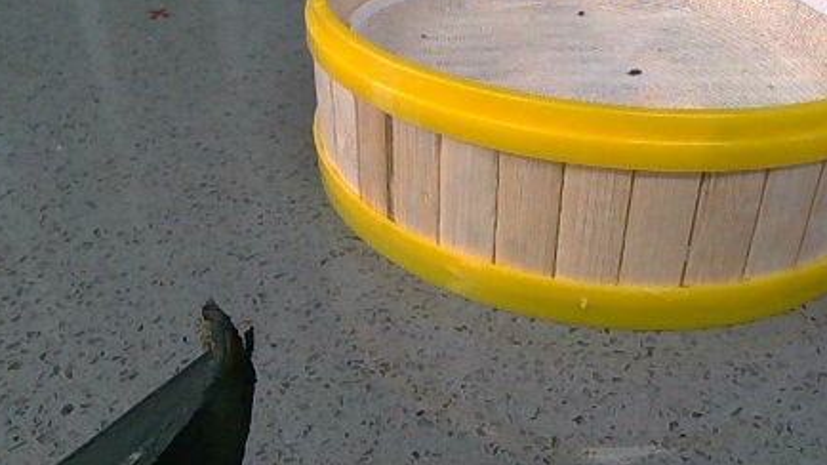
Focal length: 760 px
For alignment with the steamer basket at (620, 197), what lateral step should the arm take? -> Right 2 cm.
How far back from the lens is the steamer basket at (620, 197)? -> 20 cm.
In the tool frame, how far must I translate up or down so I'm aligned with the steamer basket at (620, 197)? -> Down 3 cm.
